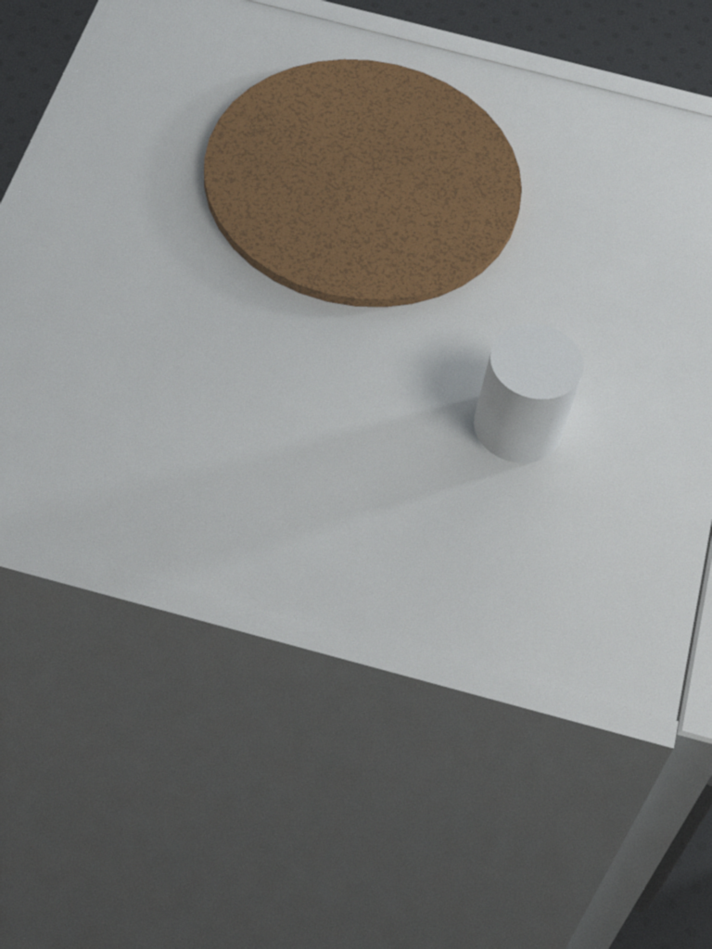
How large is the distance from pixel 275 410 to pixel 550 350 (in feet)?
0.27

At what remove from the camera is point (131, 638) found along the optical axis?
0.54 m

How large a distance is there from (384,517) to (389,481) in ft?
0.04

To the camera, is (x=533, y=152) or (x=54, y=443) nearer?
(x=54, y=443)

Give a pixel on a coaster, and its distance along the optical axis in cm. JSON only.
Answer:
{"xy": [362, 183], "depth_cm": 61.2}

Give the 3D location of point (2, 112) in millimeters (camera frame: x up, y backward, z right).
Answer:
(242, -1283, -236)

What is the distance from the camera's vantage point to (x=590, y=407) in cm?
57.7

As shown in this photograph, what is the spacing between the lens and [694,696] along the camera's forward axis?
0.53 m

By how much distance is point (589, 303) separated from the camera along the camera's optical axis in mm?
599

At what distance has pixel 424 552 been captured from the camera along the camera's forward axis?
21.38 inches

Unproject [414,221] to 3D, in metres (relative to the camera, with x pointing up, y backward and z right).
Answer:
(0.080, -0.605, 0.019)

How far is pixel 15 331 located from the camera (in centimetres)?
57.2

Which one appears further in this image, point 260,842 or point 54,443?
point 260,842

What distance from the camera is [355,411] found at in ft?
1.86

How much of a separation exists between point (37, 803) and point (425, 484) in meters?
0.20

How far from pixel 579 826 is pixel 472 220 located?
0.627ft

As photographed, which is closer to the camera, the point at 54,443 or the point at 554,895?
the point at 54,443

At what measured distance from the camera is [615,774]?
537mm
